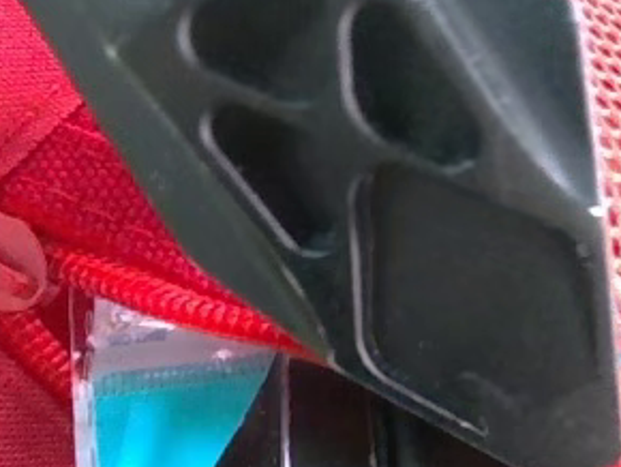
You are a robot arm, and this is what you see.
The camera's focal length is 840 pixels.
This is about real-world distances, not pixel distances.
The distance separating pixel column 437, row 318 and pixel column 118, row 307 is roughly 1.9 in.
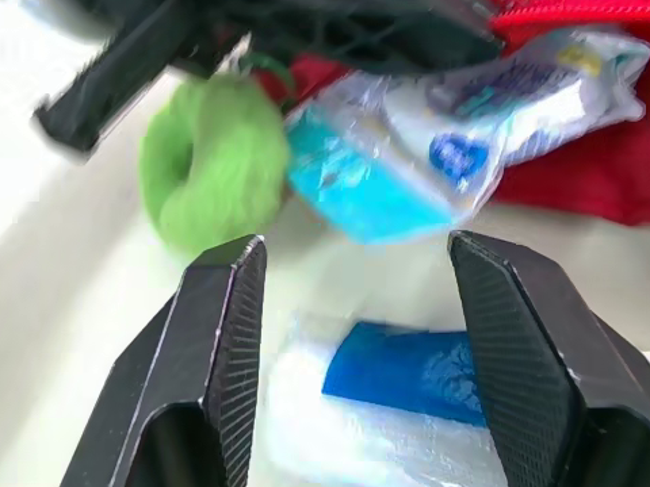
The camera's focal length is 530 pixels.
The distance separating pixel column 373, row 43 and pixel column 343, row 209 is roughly 1.7 in.
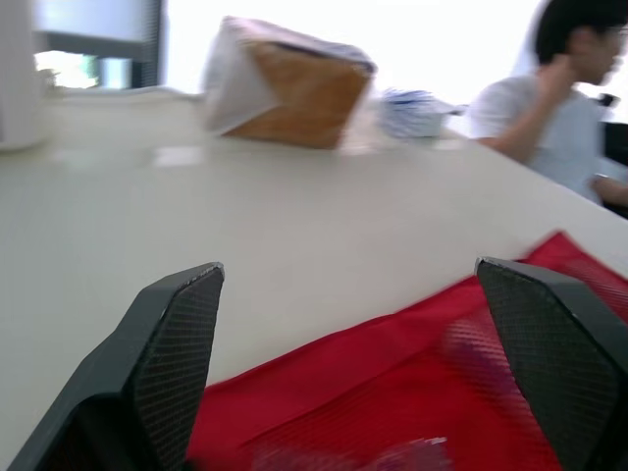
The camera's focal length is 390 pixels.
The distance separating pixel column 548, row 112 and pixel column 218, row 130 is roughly 32.6 in.
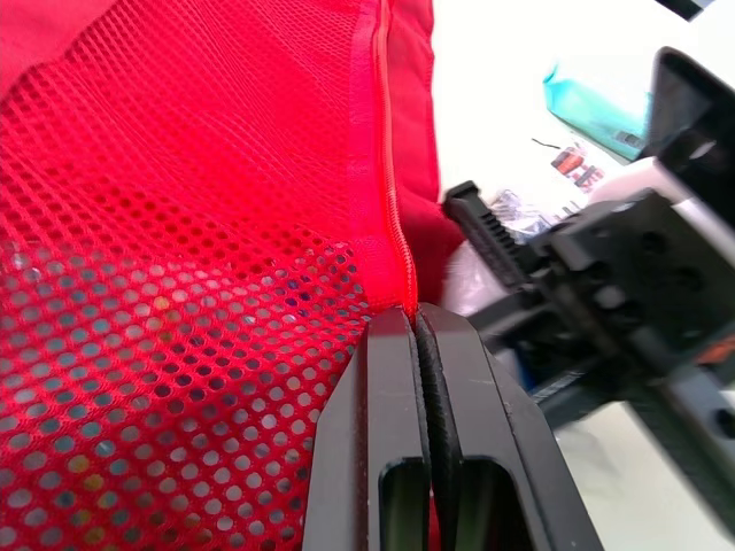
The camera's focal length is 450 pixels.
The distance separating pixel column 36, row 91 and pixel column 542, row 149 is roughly 9.5 in.
